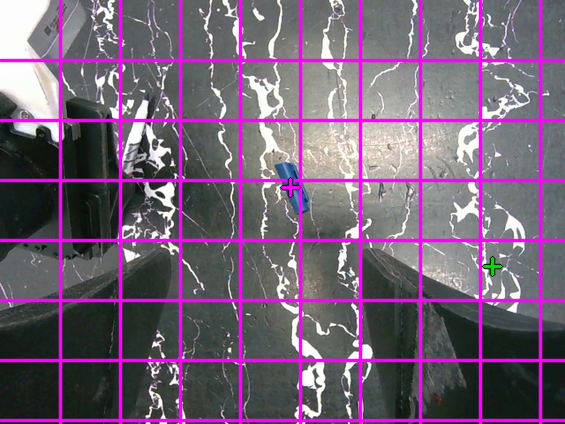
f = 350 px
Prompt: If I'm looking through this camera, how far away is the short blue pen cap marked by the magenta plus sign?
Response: The range from the camera to the short blue pen cap marked by the magenta plus sign is 0.267 m.

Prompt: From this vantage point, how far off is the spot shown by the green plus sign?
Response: The spot shown by the green plus sign has a depth from the camera of 0.258 m.

